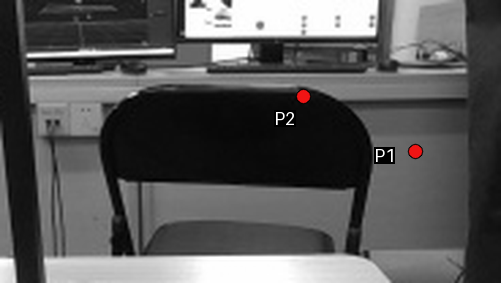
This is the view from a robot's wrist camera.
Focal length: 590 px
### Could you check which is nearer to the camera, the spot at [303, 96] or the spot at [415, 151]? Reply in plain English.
I'd say the spot at [303, 96].

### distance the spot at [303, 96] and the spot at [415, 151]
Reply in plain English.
Somewhere around 0.82m.

